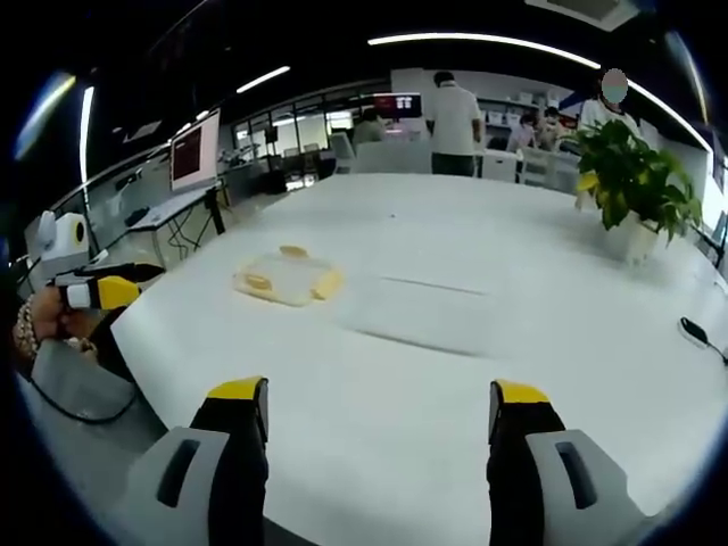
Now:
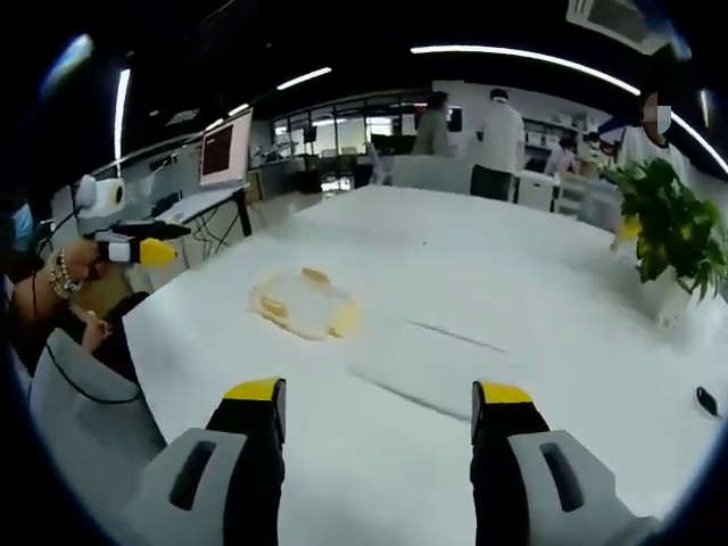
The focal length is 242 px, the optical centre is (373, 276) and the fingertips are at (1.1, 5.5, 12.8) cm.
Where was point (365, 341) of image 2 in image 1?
[349, 299]
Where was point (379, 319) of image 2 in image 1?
[359, 280]
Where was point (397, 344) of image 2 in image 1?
[379, 298]
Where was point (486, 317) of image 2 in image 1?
[459, 270]
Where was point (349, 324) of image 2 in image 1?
[332, 287]
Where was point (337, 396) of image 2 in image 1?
[329, 349]
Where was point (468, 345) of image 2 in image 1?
[446, 292]
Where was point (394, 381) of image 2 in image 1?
[381, 329]
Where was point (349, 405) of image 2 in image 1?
[342, 355]
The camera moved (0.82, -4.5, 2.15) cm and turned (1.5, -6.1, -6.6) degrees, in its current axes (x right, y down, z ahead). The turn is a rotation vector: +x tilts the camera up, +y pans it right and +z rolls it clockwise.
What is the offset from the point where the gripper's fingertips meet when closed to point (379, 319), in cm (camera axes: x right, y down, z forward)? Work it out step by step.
Match in image 1: (359, 280)
Lens distortion: small
Corrected for the turn = (359, 280) rotated by (-1.5, 6.1, 6.6) degrees = (384, 286)
Parallax in y = 286 − 319 = -33 px
Pixels from centre = 286 − 276 = 10 px
Depth = (focal length × move down − pixels from centre × move ahead) / parallax = (242 × (-4.5) − 10 × 2.15) / (-33) = (-1089 − 21.5) / (-33) = -1110.5 / (-33) = 33.7 cm
Right of the camera = (x − centre x) × depth / focal length = (379 − 373) × 33.7 / 242 = 0.8 cm
Down from the camera = (y − centre y) × depth / focal length = (319 − 276) × 33.7 / 242 = 6.0 cm
From the fingertips = (right, down, depth) − fingertips = (0.8, 6.0, 33.7) − (1.1, 5.5, 12.8) = (-0.3, 0.5, 20.9) cm
Between the fingers? no
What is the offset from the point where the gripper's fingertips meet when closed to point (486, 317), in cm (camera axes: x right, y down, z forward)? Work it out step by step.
Match in image 1: (459, 270)
Lens distortion: too large to triangulate
Estimated depth ≈ 32.3 cm
Right of the camera ≈ 16.5 cm
Down from the camera ≈ 6.0 cm
From the fingertips = (right, down, depth) − fingertips = (16.5, 6.0, 32.3) − (1.1, 5.5, 12.8) = (15.4, 0.5, 19.5) cm
Between the fingers? no
